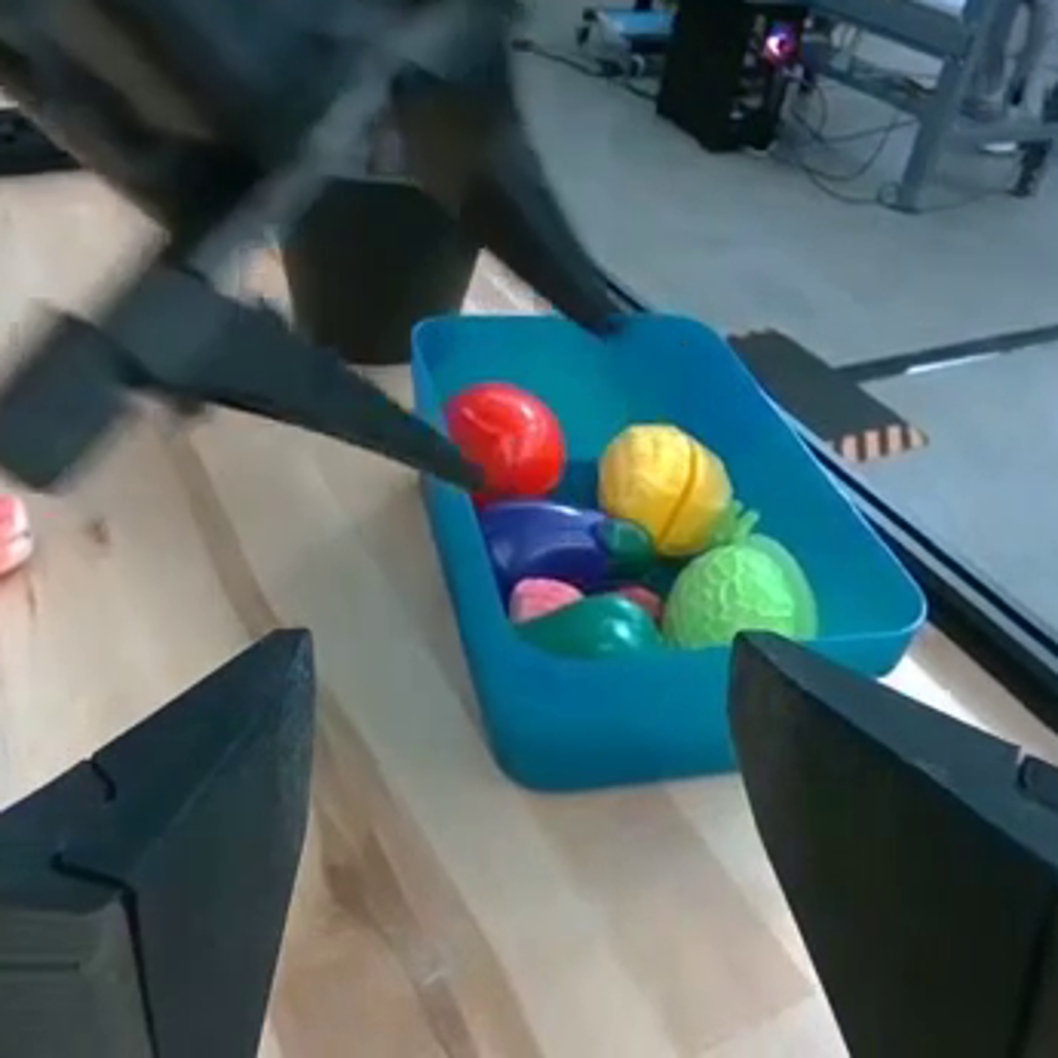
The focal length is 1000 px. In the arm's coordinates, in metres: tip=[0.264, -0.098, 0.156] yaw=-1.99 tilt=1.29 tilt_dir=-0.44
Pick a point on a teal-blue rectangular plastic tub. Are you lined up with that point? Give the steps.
Teal-blue rectangular plastic tub: pixel (599, 722)
Spot straight below the gripper: below the picture
Error right in the picture ≈ 0.041 m
Error up in the picture ≈ 0.110 m
Picture right, in the arm's axes = (cos(yaw), sin(yaw)) = (cos(-1.99), sin(-1.99)) = (-0.407, -0.913)
Picture up, in the arm's axes = (-sin(yaw), cos(yaw)) = (0.913, -0.407)
Move = error right × picture right + error up × picture up = 0.041 × (-0.407, -0.913) + 0.110 × (0.913, -0.407) = (0.084, -0.082) m
New position = tip + move = (0.264, -0.098) + (0.084, -0.082) = (0.348, -0.180) m
Length of the move = √(0.084² + (-0.082)²) = 0.117 m
Lined up (within 0.02 m)? 0.117 ≥ 0.02, so no
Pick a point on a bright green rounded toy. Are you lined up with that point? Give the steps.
Bright green rounded toy: pixel (743, 593)
Spot straight below the gripper: below the picture
Error right in the picture ≈ 0.090 m
Error up in the picture ≈ 0.158 m
Picture right, in the arm's axes = (cos(yaw), sin(yaw)) = (cos(-1.99), sin(-1.99)) = (-0.407, -0.913)
Picture up, in the arm's axes = (-sin(yaw), cos(yaw)) = (0.913, -0.407)
Move = error right × picture right + error up × picture up = 0.090 × (-0.407, -0.913) + 0.158 × (0.913, -0.407) = (0.108, -0.146) m
New position = tip + move = (0.264, -0.098) + (0.108, -0.146) = (0.372, -0.244) m
Length of the move = √(0.108² + (-0.146)²) = 0.182 m
Lined up (within 0.02 m)? 0.182 ≥ 0.02, so no
